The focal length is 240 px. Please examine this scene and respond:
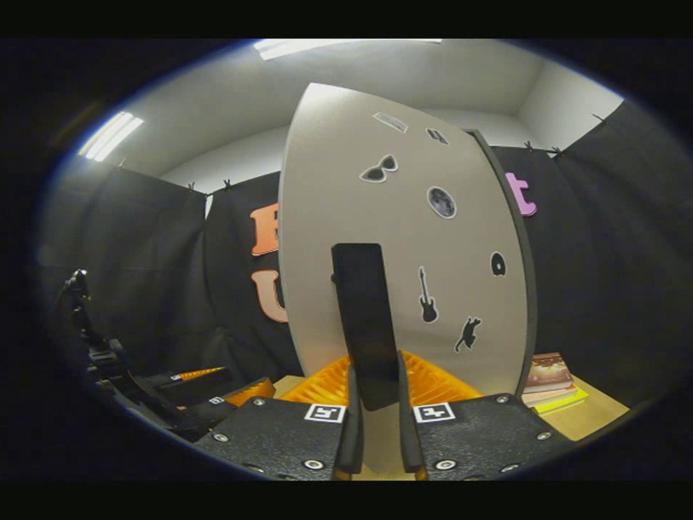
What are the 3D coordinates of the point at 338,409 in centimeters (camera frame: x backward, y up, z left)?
(-6.4, -5.8, 0.5)

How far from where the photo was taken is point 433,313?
0.514 feet

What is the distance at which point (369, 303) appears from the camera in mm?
125

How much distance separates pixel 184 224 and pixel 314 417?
1055 mm

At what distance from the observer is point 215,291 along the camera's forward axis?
0.811m

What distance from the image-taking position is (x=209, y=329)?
0.719 meters

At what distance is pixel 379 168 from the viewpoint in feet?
0.586

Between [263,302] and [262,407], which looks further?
[263,302]

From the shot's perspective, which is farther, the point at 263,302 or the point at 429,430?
the point at 263,302

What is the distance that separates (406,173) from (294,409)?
8.04 inches

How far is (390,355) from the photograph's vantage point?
0.400 feet

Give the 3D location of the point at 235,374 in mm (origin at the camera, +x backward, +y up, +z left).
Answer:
(-677, -462, 424)

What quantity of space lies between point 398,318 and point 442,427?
0.332 ft

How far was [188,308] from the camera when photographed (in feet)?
2.376

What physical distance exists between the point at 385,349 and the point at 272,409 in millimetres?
79

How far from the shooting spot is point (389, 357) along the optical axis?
0.399 ft
